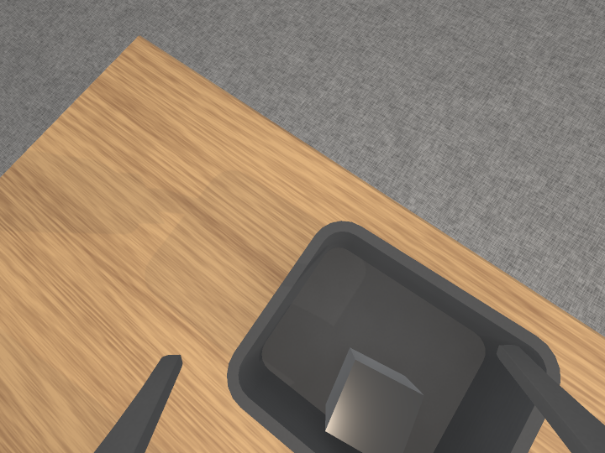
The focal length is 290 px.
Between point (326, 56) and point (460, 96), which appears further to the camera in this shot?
point (326, 56)

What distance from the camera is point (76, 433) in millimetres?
142

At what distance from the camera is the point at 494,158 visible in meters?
0.850

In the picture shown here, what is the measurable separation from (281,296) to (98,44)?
138.8 centimetres

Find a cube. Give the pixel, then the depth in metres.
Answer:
[371, 406], 0.108 metres

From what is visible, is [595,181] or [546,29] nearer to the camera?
[595,181]

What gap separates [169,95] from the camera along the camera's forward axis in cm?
18.3

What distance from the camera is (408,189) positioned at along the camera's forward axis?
2.786 ft

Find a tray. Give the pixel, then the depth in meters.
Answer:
(392, 332), 0.138 meters

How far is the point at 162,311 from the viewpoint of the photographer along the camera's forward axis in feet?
0.499

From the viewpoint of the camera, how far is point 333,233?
112 millimetres

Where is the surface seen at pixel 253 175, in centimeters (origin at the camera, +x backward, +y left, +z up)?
(-16.6, 2.8, 2.9)

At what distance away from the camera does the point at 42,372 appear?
150 millimetres

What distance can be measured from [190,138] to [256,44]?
1019mm

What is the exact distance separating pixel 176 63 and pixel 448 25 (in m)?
1.107

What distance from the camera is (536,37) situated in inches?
36.60

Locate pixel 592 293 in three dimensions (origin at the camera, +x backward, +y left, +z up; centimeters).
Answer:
(-74.8, -73.7, -16.9)

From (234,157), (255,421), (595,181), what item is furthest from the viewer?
(595,181)

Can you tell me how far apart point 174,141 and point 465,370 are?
193 mm
